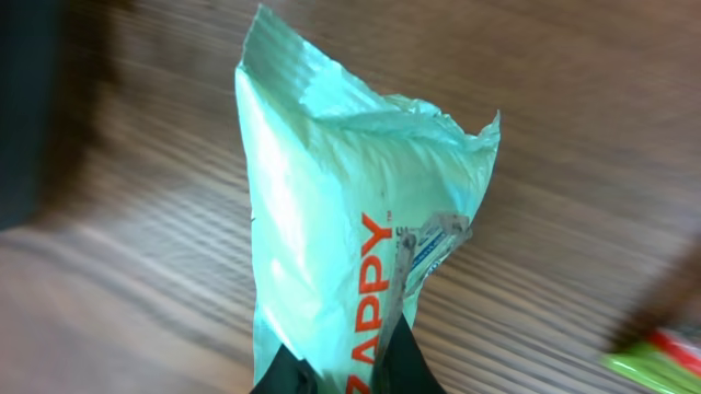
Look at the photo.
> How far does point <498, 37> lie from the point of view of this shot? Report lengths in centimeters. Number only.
15.4
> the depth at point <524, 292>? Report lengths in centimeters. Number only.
18.0
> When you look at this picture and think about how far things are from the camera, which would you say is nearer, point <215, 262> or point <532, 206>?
point <532, 206>
